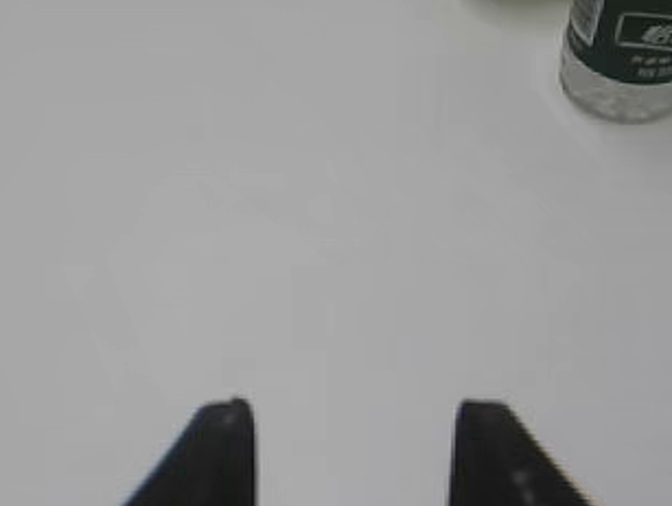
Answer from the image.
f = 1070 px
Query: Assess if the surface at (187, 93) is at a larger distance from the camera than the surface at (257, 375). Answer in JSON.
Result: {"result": true}
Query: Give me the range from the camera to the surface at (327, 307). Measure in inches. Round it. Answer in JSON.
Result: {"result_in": 16}
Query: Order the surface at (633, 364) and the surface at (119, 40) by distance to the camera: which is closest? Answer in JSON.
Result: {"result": "surface at (633, 364)"}
